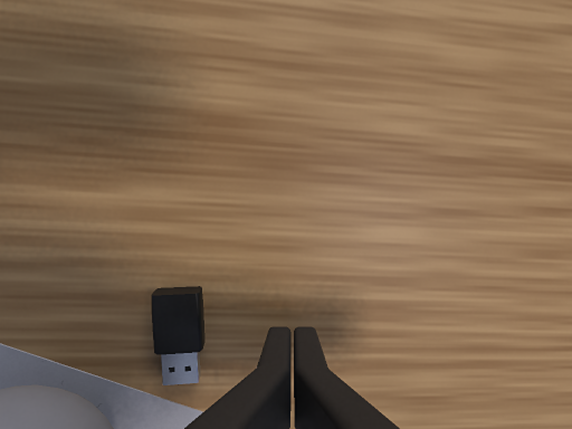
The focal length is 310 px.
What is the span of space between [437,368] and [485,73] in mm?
112

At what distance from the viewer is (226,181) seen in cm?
10.7

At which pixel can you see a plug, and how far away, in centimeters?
[179,332], 10.4 centimeters

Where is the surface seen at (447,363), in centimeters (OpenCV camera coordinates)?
(6.4, 5.9, 12.4)

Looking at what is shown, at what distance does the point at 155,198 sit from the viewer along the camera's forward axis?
10.5 centimetres

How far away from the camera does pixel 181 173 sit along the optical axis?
0.345ft

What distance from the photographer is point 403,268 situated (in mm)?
117

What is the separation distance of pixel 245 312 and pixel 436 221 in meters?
0.077

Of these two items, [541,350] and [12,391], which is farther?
[541,350]

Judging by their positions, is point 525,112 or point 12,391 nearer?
point 12,391

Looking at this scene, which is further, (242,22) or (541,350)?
(541,350)

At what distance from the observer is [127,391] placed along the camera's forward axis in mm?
112

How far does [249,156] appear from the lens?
0.107m

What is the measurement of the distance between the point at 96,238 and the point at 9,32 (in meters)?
0.067

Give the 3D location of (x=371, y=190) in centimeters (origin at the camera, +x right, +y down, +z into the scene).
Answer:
(3.1, -0.9, 11.3)

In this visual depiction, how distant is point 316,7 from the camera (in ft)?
0.339

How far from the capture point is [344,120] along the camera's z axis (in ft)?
0.357

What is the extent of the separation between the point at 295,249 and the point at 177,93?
0.066 metres
